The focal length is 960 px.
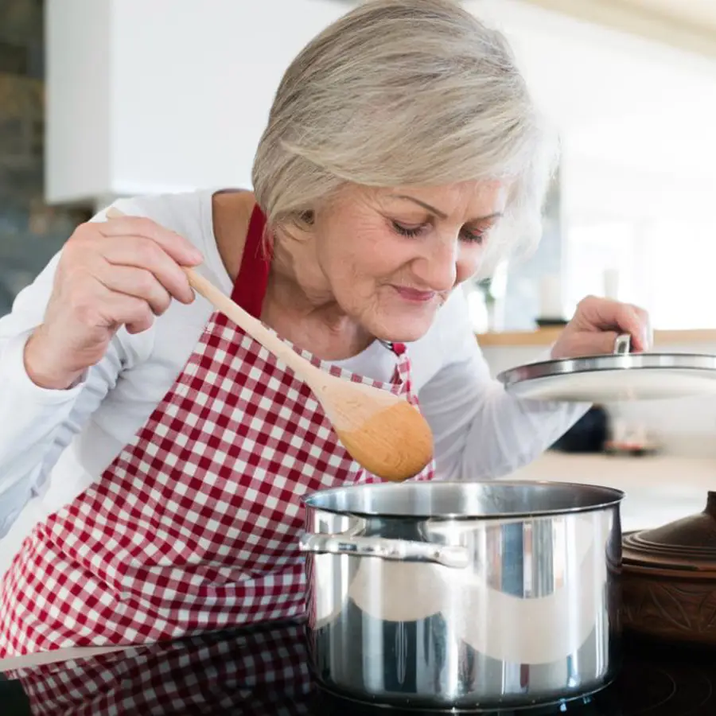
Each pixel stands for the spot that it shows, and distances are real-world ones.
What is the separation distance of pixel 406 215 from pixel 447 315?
1.33 ft

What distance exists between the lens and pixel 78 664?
682mm

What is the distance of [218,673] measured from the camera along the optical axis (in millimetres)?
654

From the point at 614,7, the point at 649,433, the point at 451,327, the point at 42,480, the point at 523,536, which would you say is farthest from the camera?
the point at 614,7

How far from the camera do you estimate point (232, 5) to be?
2.51m

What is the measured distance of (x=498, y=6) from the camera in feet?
10.1

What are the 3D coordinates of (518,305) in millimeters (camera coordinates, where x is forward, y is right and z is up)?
(3879, 646, 213)

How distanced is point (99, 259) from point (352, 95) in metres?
0.24

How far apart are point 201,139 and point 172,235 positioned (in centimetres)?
186

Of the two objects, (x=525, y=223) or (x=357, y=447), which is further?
(x=525, y=223)

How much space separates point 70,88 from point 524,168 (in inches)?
81.2

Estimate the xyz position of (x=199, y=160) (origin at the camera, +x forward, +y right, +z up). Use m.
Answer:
(2.52, -0.42, 0.52)

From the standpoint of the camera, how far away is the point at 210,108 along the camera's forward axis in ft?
8.26

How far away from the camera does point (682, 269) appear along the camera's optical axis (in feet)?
24.4

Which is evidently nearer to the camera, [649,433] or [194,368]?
[194,368]

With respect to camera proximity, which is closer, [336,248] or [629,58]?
[336,248]

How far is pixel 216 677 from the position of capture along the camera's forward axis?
0.64 metres

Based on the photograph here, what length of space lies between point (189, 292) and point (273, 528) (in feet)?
0.93

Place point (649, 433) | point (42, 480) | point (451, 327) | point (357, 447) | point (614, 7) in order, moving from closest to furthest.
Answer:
point (357, 447) < point (42, 480) < point (451, 327) < point (649, 433) < point (614, 7)

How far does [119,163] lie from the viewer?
241 centimetres

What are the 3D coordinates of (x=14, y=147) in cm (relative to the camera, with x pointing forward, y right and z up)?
(277, -99, 61)

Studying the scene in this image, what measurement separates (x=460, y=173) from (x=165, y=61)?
1.89 metres

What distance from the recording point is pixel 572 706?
57 centimetres
